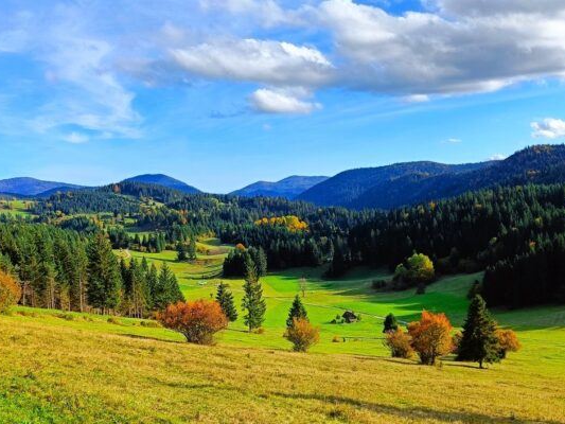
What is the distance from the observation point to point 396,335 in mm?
66117

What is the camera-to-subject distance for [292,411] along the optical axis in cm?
2352

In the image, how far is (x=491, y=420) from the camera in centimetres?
2746

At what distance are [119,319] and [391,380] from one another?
53001mm

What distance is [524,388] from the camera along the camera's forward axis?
42.1 meters

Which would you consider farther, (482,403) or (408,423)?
(482,403)

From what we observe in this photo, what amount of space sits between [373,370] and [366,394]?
1582cm

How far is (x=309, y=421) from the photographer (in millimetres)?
21805

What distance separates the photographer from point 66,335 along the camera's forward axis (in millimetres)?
42473

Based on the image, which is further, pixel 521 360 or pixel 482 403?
pixel 521 360

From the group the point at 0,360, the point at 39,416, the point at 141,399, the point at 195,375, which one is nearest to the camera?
the point at 39,416

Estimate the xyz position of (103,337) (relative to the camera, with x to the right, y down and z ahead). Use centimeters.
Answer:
(-1722, 1207, 4512)

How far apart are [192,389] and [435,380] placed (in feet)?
80.3

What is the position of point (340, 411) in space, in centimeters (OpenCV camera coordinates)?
(288, 998, 2414)

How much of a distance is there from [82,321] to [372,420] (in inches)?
2249

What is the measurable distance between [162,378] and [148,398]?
6.23 m

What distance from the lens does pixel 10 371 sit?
23.9 meters

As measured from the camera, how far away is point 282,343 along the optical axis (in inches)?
2952

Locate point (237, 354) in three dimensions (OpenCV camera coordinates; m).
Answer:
(-4.38, 13.90, 46.54)

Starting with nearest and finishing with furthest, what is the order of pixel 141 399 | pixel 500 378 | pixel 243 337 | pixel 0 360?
pixel 141 399
pixel 0 360
pixel 500 378
pixel 243 337

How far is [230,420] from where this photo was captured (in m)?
20.4

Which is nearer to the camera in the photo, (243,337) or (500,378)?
(500,378)

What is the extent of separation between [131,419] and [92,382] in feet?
22.9
